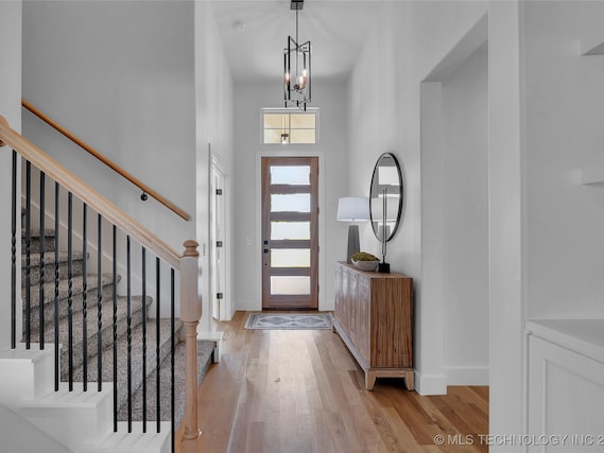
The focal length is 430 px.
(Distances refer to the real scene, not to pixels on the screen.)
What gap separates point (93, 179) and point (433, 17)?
293 centimetres

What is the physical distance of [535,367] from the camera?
1620 mm

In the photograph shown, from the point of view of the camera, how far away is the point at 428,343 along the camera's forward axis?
3059mm

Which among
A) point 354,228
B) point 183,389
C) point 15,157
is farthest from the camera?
point 354,228

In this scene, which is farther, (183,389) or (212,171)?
(212,171)

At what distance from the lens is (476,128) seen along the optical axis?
3198 mm

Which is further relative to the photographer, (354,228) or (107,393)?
(354,228)

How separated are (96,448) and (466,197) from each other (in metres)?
2.77

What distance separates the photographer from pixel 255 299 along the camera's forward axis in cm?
623

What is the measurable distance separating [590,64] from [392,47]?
242cm

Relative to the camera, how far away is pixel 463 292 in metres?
3.23

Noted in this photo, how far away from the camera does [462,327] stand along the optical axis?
3.23m

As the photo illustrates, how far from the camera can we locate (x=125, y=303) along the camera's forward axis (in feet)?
10.9

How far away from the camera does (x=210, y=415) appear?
266 centimetres

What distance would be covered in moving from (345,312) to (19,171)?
301cm

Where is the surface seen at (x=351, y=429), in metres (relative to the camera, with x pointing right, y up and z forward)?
(0.29, -1.18, 2.51)

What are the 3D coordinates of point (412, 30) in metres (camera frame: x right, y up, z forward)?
(0.85, 1.51, 3.34)

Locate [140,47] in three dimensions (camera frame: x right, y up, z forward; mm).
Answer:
(-1405, 1560, 3702)

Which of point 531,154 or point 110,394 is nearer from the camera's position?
point 531,154

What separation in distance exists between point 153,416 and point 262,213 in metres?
4.17

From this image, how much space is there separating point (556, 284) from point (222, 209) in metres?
4.35

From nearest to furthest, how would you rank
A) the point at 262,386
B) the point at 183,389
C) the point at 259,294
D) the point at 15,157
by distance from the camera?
the point at 15,157 < the point at 183,389 < the point at 262,386 < the point at 259,294

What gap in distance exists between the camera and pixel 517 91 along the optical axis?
1707 mm
